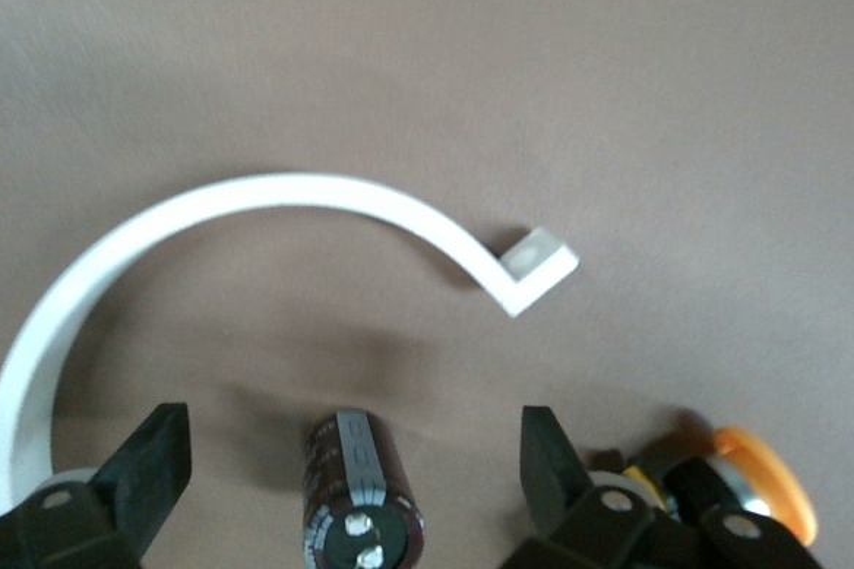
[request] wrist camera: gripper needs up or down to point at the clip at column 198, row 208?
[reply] up
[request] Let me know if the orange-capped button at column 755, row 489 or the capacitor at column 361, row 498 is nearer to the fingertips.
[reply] the capacitor
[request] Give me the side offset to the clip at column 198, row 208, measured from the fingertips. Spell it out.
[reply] four centimetres left
